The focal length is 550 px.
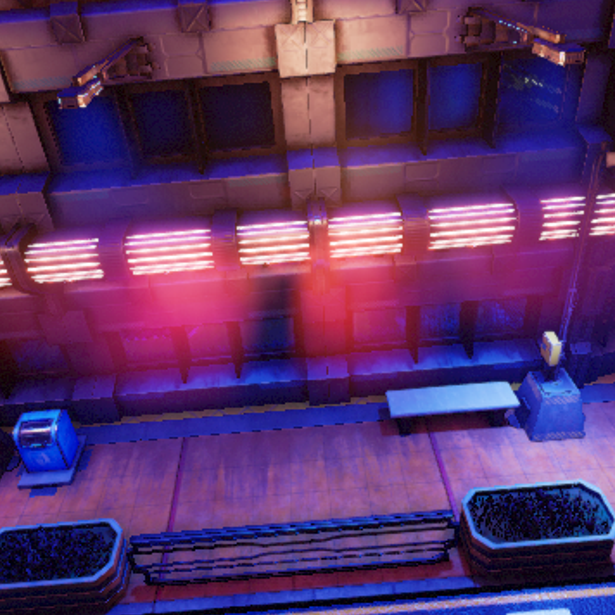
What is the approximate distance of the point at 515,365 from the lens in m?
12.0

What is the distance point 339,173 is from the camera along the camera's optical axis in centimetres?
911

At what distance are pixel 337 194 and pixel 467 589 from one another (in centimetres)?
659

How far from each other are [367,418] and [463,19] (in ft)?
25.3

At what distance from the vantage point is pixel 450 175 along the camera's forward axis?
937 cm

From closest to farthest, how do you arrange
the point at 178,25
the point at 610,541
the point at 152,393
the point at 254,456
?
the point at 178,25, the point at 610,541, the point at 254,456, the point at 152,393

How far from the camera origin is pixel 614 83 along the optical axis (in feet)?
28.9

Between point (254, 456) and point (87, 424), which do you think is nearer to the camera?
point (254, 456)

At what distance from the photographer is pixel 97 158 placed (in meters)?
9.59

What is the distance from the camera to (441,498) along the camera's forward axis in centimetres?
1024

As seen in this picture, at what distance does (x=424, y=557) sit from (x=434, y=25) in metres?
8.37

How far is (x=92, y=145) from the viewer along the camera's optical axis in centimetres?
945

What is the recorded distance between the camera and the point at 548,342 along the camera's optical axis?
10.2m

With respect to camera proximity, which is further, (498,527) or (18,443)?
(18,443)

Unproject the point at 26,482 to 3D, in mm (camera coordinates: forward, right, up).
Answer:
(10951, -5436, -3336)

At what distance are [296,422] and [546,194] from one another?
660cm

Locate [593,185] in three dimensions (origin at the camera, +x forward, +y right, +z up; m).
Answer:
(8.49, 4.42, 1.92)

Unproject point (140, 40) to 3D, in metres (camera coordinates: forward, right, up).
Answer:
(7.68, -2.43, 3.90)

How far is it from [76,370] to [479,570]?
8666 mm

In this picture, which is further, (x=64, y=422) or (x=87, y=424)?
(x=87, y=424)

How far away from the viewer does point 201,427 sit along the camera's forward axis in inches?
469

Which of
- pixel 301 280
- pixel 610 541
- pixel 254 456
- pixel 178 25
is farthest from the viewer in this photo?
pixel 254 456

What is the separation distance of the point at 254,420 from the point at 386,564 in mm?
3981
